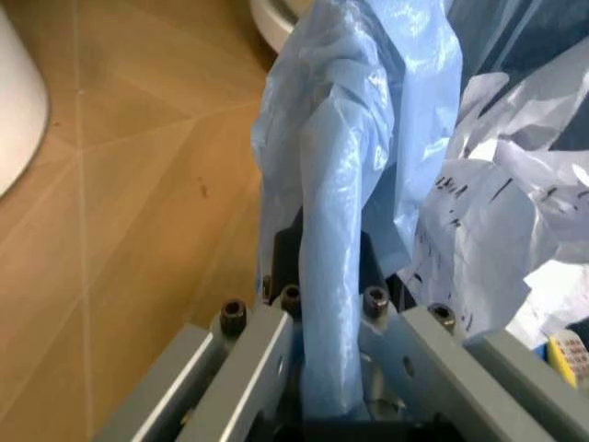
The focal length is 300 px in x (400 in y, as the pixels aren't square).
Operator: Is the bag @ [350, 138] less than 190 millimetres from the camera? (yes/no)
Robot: Yes
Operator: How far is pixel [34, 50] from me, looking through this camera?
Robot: About 584 millimetres
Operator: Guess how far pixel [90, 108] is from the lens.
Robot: About 544 millimetres
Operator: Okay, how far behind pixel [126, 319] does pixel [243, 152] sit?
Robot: About 115 millimetres
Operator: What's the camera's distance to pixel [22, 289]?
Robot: About 422 millimetres
